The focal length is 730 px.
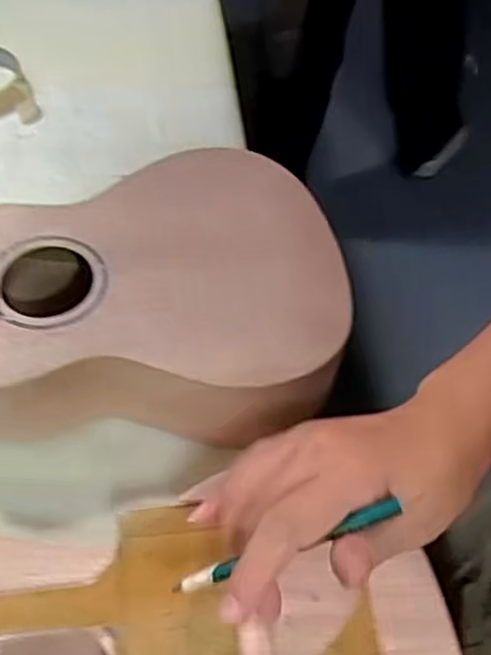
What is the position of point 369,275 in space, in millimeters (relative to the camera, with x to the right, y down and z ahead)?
(264, -107, 1621)

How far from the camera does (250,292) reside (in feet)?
1.54

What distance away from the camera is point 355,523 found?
0.28m

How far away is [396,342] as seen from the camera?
1659 millimetres

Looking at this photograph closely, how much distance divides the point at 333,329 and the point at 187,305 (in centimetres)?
9.0

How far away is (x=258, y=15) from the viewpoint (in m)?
1.19

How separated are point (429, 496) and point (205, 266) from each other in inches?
9.36

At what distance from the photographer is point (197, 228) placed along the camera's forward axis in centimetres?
50.6

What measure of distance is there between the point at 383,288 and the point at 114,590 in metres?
1.36

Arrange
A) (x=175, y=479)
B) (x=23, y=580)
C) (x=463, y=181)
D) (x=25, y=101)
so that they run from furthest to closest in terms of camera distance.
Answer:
(x=463, y=181) → (x=25, y=101) → (x=175, y=479) → (x=23, y=580)

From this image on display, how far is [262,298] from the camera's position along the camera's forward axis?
0.47 m

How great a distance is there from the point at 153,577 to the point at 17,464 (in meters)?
0.15

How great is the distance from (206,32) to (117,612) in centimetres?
63.2

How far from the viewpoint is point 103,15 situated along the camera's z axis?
2.623 ft

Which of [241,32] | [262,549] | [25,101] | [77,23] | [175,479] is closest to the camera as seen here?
[262,549]

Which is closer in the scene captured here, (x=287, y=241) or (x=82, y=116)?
(x=287, y=241)

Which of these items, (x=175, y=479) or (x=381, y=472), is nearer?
(x=381, y=472)

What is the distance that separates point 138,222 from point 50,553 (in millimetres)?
235

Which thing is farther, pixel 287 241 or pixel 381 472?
pixel 287 241

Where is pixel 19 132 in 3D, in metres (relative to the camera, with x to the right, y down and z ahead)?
(-0.196, -0.166, 0.642)

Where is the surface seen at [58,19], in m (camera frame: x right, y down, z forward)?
(-0.199, -0.322, 0.802)

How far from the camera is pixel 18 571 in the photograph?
342 millimetres

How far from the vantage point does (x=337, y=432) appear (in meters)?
0.31
